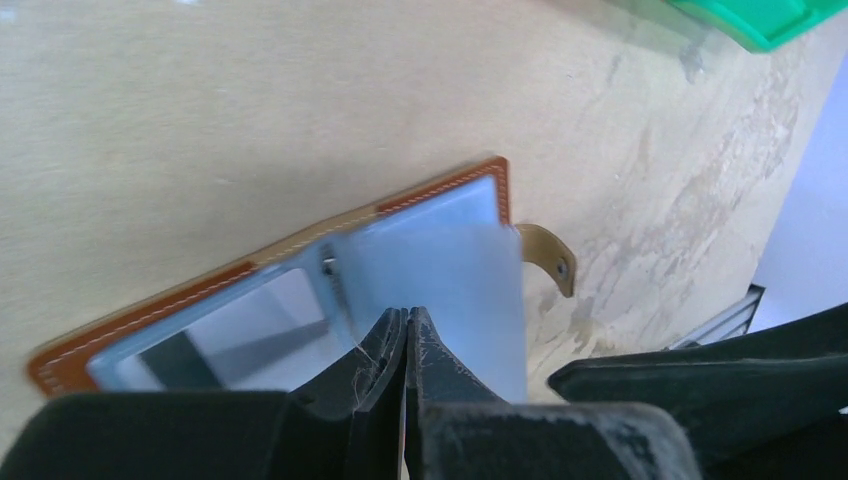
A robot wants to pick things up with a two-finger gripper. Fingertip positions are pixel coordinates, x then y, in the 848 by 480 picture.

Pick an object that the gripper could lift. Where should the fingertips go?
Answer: [[537, 297], [541, 198]]

